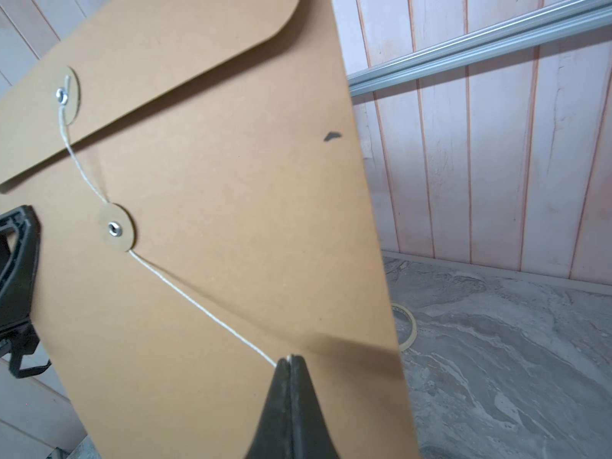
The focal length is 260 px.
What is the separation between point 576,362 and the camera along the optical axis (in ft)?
1.215

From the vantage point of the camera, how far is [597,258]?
17.49 inches

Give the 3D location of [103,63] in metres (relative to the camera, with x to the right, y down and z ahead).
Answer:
(-0.084, -0.064, 0.100)

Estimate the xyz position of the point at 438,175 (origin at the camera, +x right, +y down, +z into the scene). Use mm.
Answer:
(256, -98, 512)

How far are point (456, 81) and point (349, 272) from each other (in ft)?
1.487

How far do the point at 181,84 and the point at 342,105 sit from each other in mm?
59

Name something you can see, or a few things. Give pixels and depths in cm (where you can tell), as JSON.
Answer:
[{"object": "flap button", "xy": [61, 95], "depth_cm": 11.2}, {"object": "brown kraft-paper file bag", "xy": [239, 179], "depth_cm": 9.8}, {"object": "thin white string", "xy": [204, 310]}]

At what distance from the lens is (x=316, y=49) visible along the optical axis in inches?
3.03

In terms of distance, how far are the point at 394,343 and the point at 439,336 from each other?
0.428m

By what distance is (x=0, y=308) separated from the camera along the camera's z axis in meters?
0.155

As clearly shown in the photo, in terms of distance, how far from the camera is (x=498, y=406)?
14.23 inches

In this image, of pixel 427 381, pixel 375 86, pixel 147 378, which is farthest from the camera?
pixel 375 86

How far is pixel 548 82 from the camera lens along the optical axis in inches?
14.31

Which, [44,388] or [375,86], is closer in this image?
[375,86]

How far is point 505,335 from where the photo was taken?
42.2cm

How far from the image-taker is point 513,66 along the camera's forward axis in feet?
1.224

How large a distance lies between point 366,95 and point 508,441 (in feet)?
1.726

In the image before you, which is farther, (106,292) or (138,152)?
(106,292)
